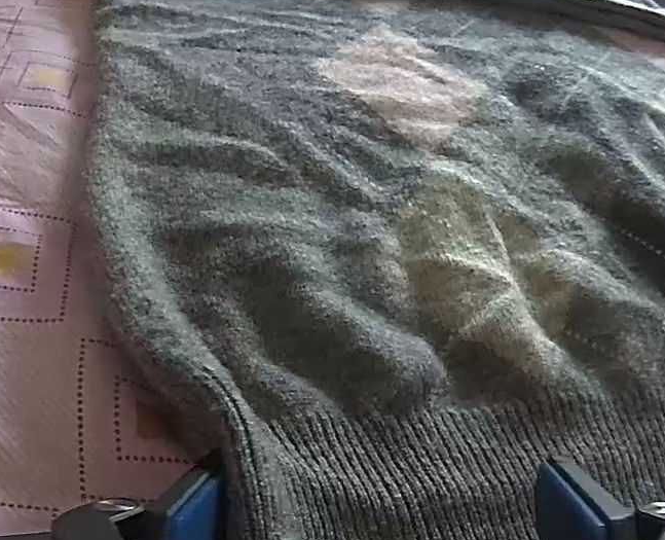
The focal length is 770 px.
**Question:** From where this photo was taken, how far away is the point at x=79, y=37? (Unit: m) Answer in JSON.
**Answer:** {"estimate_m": 0.282}

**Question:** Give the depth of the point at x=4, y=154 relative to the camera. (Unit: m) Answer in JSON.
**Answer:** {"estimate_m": 0.216}

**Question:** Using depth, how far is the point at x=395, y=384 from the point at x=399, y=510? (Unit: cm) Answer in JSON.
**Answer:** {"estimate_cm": 3.4}

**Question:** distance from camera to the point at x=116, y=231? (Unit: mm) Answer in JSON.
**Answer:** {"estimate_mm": 195}

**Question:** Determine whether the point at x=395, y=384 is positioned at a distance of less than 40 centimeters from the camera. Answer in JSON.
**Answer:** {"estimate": true}

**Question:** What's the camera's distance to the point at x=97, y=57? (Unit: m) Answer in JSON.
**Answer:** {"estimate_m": 0.262}

